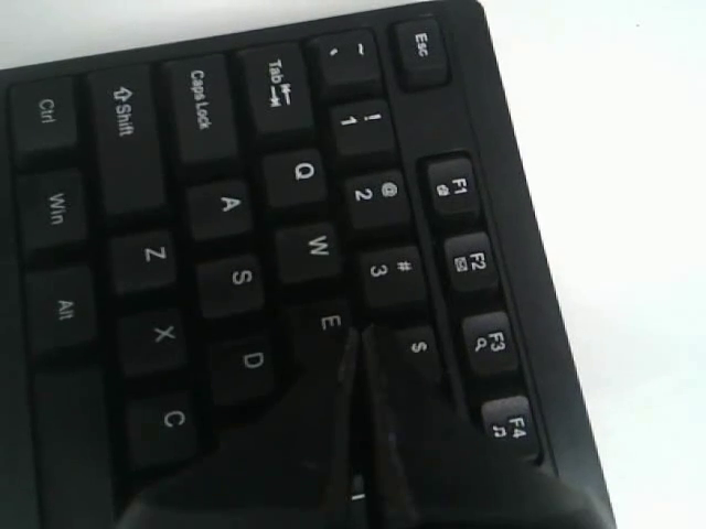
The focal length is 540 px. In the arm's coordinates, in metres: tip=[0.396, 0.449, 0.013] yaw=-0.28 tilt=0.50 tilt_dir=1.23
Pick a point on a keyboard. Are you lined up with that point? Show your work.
Keyboard: pixel (226, 201)
Where the gripper would land: (358, 392)
Error right in the image: about -0.032 m
Error up in the image: about 0.044 m
Image right, in the arm's axes = (cos(yaw), sin(yaw)) = (cos(-0.28), sin(-0.28)) = (0.961, -0.276)
Image up, in the arm's axes = (-sin(yaw), cos(yaw)) = (0.276, 0.961)
Move = error right * image right + error up * image up = -0.032 * (0.961, -0.276) + 0.044 * (0.276, 0.961) = (-0.019, 0.051) m
Goal = tip + move = (0.396, 0.449) + (-0.019, 0.051) = (0.377, 0.500) m
Distance to move = sqrt((-0.019)^2 + 0.051^2) = 0.054 m
Lined up (within 0.02 m)? 0.054 >= 0.02, so no
